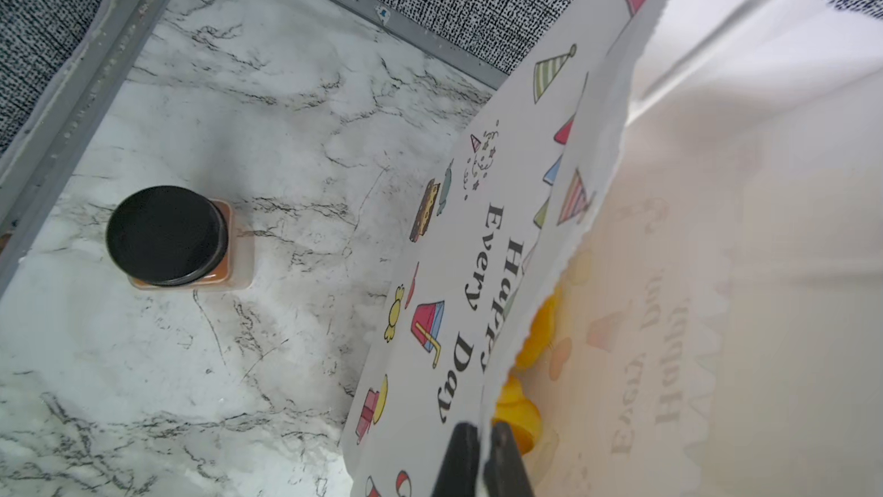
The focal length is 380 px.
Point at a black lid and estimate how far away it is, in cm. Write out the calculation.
Pixel: (166, 226)
Edges: (167, 186), (167, 285)
Span in pixels = 285 - 186 = 99 px
True span ≈ 4.2 cm
Distance from the camera = focal length · true span / span in pixels = 380 · 4.2 / 99 = 16.1 cm
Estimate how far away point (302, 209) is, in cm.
29.1
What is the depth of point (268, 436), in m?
0.259
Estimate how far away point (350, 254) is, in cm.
29.9
